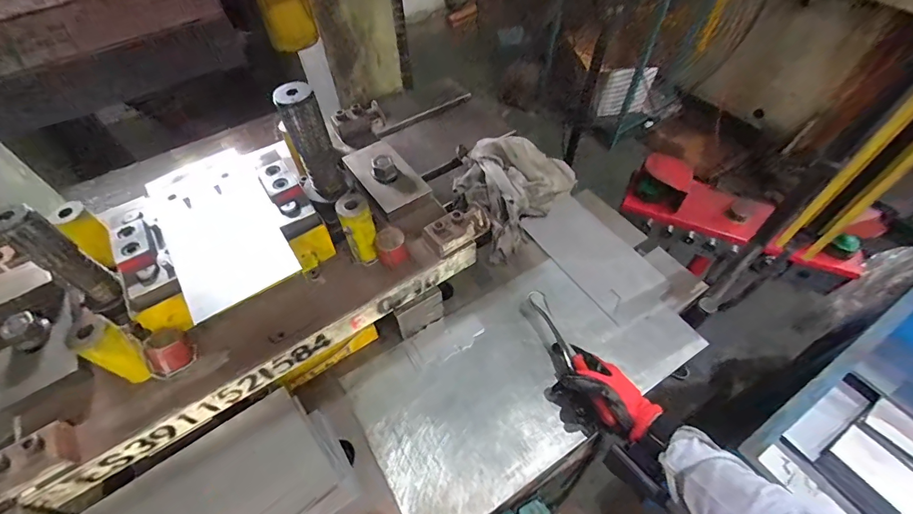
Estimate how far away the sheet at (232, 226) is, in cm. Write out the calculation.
Endpoints: (195, 162), (249, 297)
True size ≈ 18.3 cm
Size in the image = √((249 - 195)² + (297 - 162)²) = 145 px
Focal length ≈ 410 px
Distance = focal length × true size / size in the image = 410 × 18.3 / 145 = 51.7 cm
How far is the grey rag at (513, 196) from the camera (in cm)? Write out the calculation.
Endpoints: (574, 171), (490, 261)
True size ≈ 23.4 cm
Size in the image = √((574 - 490)² + (261 - 171)²) = 123 px
Distance = focal length × true size / size in the image = 410 × 23.4 / 123 = 78.0 cm
